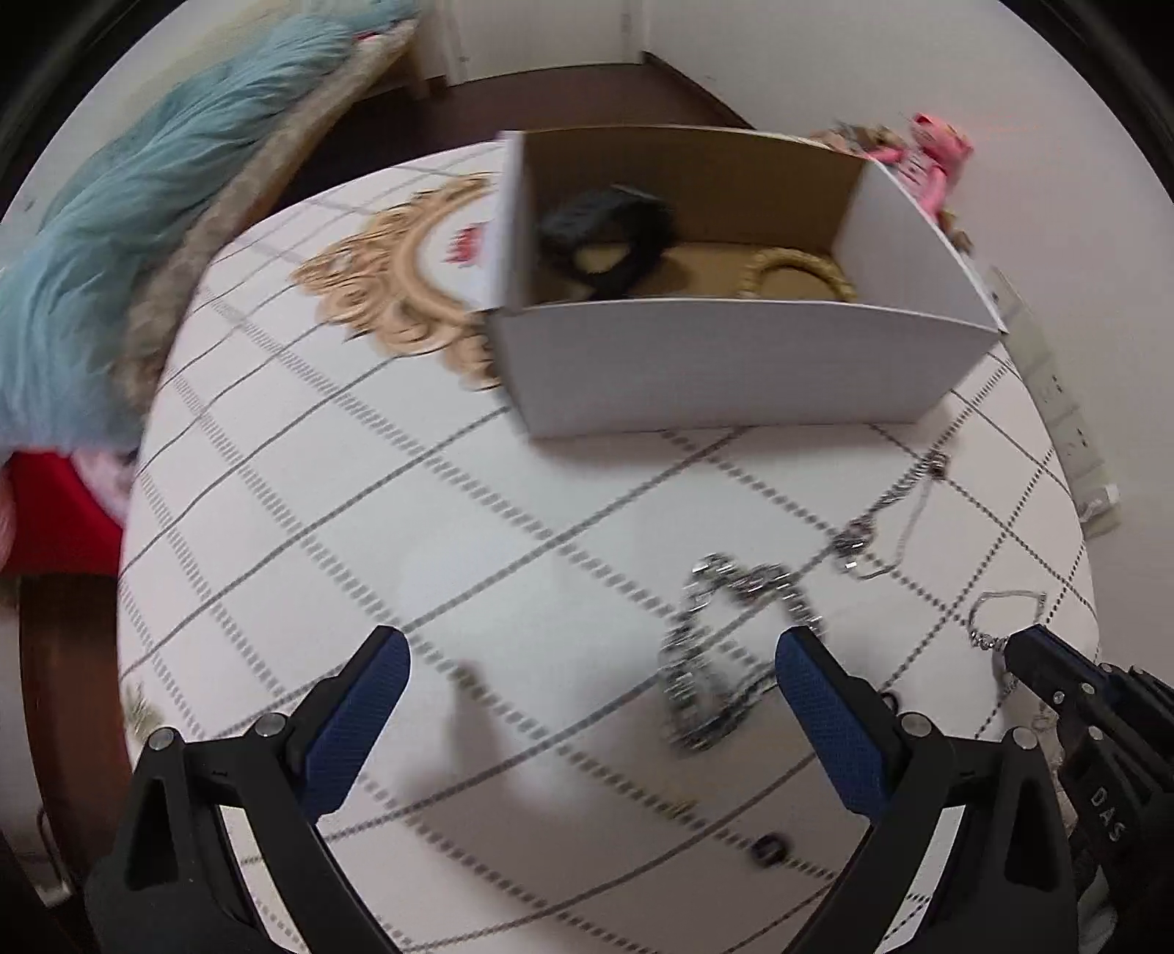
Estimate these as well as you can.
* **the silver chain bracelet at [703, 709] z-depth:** 5.2 inches
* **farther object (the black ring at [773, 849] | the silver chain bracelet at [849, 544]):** the silver chain bracelet
